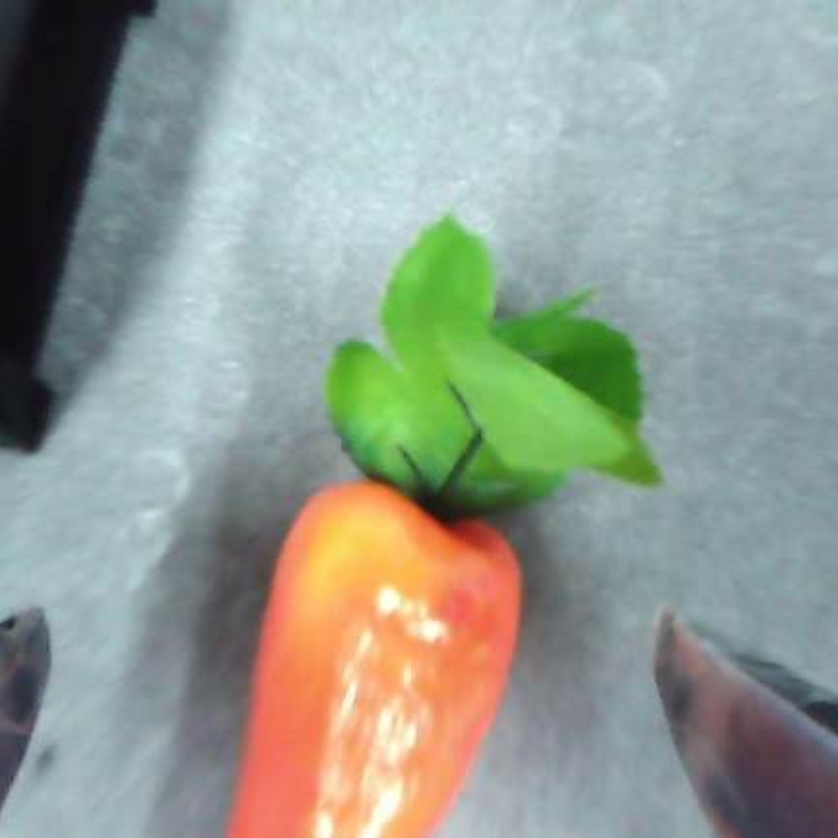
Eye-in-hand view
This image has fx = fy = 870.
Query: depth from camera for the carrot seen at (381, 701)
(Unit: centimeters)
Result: 12.9 centimetres
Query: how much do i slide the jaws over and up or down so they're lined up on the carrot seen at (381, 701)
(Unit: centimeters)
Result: 0.4 centimetres to the right / 0.7 centimetres down
